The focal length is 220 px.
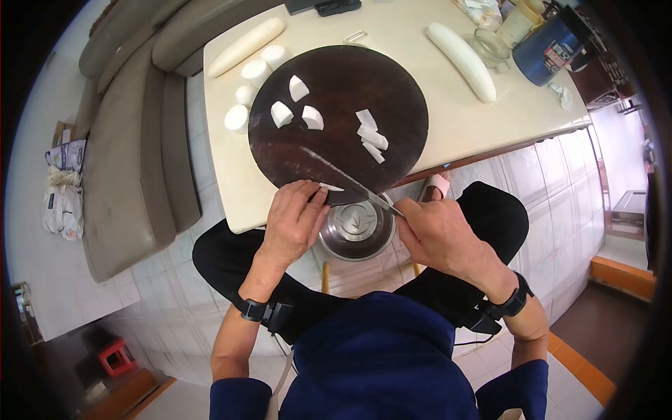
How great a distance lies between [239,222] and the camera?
0.399 metres

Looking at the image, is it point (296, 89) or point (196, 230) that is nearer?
point (296, 89)

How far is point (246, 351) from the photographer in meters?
0.301

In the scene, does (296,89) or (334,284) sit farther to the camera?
(334,284)

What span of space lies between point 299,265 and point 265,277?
53.8cm

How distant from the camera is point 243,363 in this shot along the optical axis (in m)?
0.292

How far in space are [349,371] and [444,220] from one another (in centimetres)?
22.1

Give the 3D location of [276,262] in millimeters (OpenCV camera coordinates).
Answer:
(-88, 62, 316)

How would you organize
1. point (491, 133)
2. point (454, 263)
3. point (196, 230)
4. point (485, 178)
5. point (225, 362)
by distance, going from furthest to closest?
1. point (196, 230)
2. point (485, 178)
3. point (491, 133)
4. point (225, 362)
5. point (454, 263)

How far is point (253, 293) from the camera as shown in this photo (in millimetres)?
312

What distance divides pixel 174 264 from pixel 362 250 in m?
1.079

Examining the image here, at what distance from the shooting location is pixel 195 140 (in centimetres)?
93.8

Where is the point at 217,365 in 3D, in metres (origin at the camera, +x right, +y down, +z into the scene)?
(-0.193, 0.237, 0.256)

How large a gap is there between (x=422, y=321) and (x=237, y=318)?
1.034 ft

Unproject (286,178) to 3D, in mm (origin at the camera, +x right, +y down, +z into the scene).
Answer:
(-77, -69, 337)

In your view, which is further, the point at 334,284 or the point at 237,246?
the point at 334,284

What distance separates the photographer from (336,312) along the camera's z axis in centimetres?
40.6

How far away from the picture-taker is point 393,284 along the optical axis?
2.722ft

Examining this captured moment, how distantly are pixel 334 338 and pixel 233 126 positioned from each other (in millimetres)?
435

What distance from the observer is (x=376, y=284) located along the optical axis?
84.5 centimetres

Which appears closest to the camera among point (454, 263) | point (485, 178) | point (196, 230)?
point (454, 263)

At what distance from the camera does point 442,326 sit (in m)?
0.336

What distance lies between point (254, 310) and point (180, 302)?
1171mm
